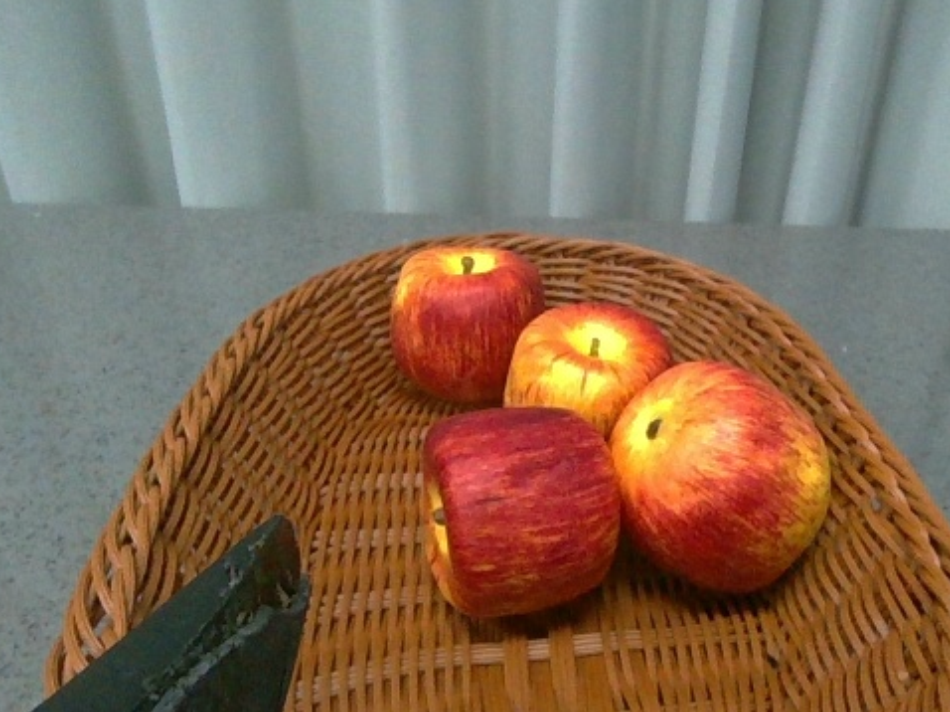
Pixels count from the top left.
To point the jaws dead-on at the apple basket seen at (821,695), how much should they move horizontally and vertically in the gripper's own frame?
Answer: 6.9 cm to the right; 12.5 cm down
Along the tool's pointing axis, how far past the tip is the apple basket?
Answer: about 6.8 cm
